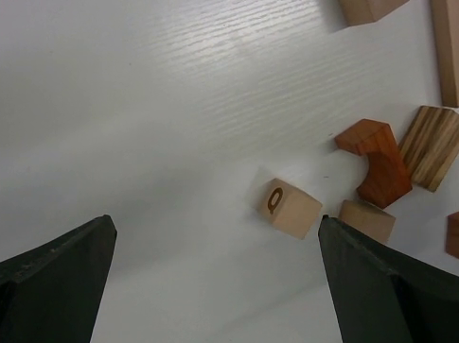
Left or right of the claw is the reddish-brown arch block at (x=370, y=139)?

right

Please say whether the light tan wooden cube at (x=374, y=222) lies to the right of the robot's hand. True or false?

True

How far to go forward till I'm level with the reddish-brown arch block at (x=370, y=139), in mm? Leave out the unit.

106

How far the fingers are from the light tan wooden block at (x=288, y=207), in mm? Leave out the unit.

116

